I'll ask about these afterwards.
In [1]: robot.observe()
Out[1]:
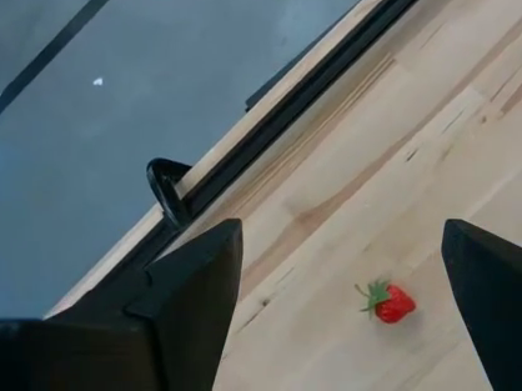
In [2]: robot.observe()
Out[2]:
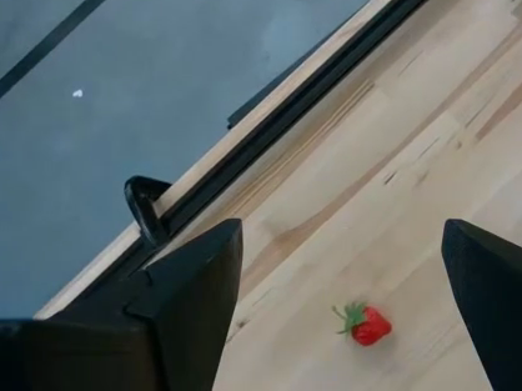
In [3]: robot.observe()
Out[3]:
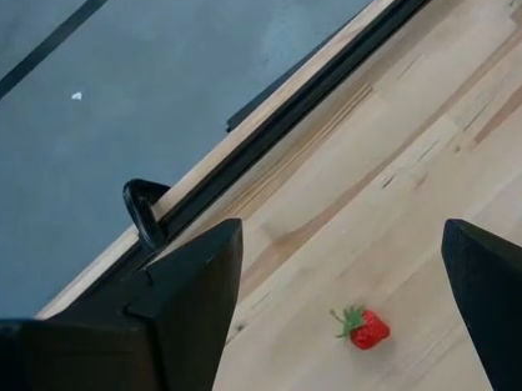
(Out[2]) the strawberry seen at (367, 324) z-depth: 34.5 cm.
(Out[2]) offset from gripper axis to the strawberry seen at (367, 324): Right by 3.4 cm / down by 18.6 cm.
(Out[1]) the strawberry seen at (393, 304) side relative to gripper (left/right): Right.
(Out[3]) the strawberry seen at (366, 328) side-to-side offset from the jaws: Right by 3.3 cm.
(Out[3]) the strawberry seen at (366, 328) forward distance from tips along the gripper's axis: 18.2 cm.
